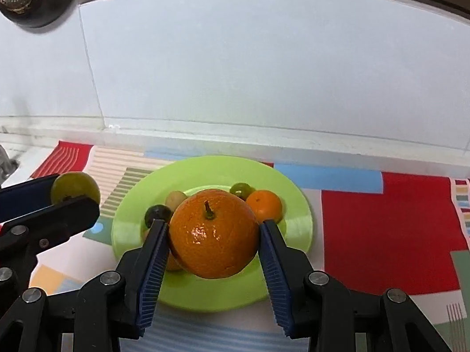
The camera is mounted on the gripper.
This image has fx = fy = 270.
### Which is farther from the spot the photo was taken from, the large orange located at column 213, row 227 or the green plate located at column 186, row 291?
I'd go with the green plate.

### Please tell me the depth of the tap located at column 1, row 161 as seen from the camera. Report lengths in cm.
Its depth is about 41 cm.

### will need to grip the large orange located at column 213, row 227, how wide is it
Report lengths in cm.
Looks like 4 cm.

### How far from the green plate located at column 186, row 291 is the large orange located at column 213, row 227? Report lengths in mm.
It's about 155 mm.

